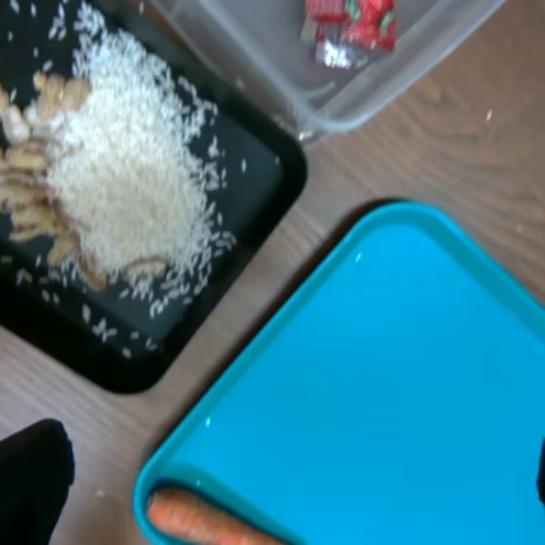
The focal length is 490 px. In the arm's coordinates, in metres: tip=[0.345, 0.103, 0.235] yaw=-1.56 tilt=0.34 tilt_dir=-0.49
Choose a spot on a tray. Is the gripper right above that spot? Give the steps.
Tray: pixel (361, 436)
Spot straight below the gripper: (245, 269)
Gap right in the picture: about 0.083 m
Gap up in the picture: about -0.126 m
Picture right, in the arm's axes = (cos(yaw), sin(yaw)) = (cos(-1.56), sin(-1.56)) = (0.011, -1.000)
Picture up, in the arm's axes = (-sin(yaw), cos(yaw)) = (1.000, 0.011)
Move = gap right * picture right + gap up * picture up = 0.083 * (0.011, -1.000) + (-0.126) * (1.000, 0.011) = (-0.125, -0.084) m
Target = tip + move = (0.345, 0.103) + (-0.125, -0.084) = (0.220, 0.019) m
Distance to move = sqrt((-0.125)^2 + (-0.084)^2) = 0.151 m
Lined up (within 0.02 m)? 0.151 >= 0.02, so no
